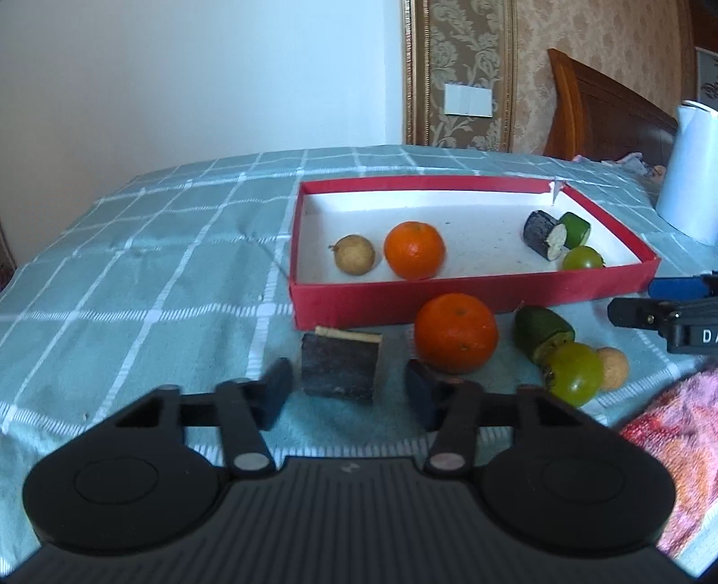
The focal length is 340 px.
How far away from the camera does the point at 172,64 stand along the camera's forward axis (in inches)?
23.12

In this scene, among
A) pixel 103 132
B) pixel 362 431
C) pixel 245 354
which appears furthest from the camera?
pixel 103 132

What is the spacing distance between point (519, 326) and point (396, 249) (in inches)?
3.68

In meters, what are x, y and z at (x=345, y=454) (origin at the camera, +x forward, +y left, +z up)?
(0.130, 0.002, -0.073)

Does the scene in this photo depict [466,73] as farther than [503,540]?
Yes

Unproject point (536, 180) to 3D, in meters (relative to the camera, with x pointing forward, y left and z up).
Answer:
(0.344, -0.226, 0.125)

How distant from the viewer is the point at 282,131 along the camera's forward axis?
30.66 inches

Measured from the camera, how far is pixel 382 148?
58.4 centimetres

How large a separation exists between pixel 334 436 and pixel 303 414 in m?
0.019

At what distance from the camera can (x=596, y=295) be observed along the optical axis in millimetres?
205

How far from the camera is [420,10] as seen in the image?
613mm

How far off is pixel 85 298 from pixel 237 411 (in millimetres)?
250

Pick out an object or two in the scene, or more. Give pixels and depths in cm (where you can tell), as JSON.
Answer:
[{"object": "red tray", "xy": [359, 301], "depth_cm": 18.2}, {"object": "green tomato", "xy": [575, 373], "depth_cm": 12.8}, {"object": "green cut chunk", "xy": [540, 332], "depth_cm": 15.5}, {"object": "white kettle", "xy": [691, 197]}, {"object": "pink towel", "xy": [672, 449]}, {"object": "wooden headboard", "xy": [605, 112], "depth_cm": 92.3}]

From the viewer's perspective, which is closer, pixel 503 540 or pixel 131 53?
pixel 503 540

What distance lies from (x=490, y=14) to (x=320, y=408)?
1069mm

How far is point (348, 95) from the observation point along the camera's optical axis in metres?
0.777

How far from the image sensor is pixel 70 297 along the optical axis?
226mm

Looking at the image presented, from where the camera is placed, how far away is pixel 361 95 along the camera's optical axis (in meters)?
0.788
